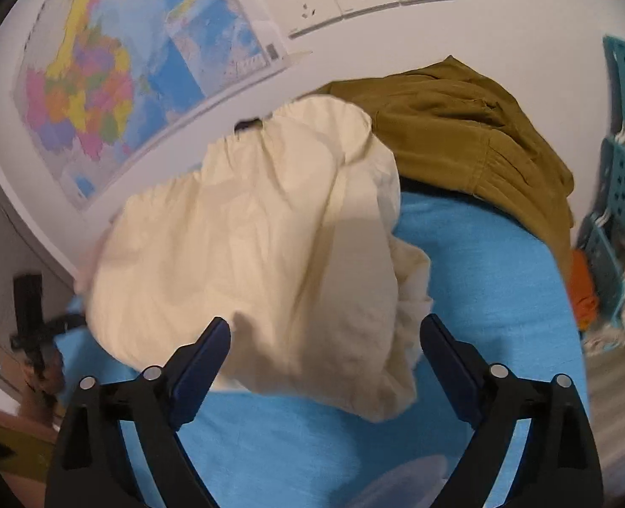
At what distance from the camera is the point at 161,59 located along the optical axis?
0.290 m

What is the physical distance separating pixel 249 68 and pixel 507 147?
34.6cm

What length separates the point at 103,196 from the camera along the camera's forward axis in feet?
1.956

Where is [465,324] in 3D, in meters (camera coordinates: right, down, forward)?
(0.099, 0.047, 0.145)

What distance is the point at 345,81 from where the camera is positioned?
0.296 meters

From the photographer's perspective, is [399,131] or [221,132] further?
[221,132]

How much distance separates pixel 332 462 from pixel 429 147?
25.1 centimetres

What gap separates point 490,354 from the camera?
12.7cm

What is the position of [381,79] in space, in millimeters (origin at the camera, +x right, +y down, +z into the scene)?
(88, -231, 281)

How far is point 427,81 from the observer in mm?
245

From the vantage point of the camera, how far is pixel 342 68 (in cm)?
28.6

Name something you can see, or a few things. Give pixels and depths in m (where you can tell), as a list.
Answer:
- map [81,81]
- olive-brown garment [462,128]: 0.176 m

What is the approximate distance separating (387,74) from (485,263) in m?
0.277

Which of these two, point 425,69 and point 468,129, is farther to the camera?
point 425,69

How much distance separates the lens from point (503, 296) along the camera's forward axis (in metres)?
0.141

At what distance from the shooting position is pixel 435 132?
190 millimetres

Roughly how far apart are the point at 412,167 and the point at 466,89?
0.503ft

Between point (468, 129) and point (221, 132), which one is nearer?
point (468, 129)
